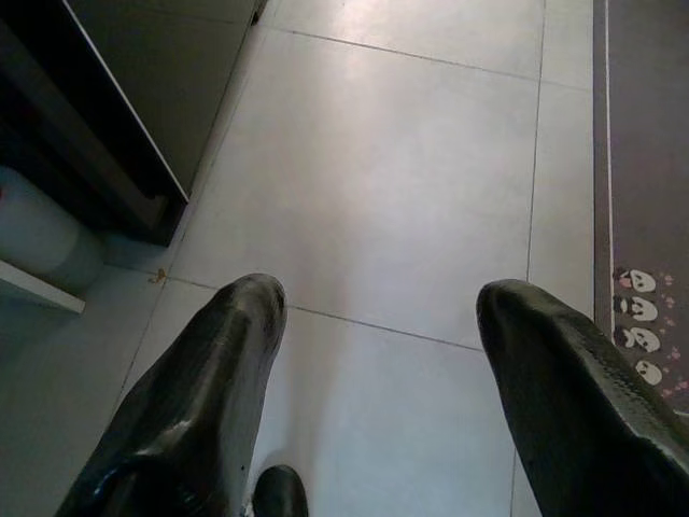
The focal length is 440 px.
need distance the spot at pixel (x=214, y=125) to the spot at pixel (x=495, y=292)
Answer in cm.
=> 86.5 centimeters
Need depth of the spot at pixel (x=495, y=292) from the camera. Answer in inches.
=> 3.8 inches
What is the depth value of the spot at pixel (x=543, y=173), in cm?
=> 85.0 centimeters
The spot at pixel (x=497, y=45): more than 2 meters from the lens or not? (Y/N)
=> N
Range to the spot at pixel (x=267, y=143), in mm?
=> 858 millimeters
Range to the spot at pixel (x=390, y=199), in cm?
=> 82.4 centimeters
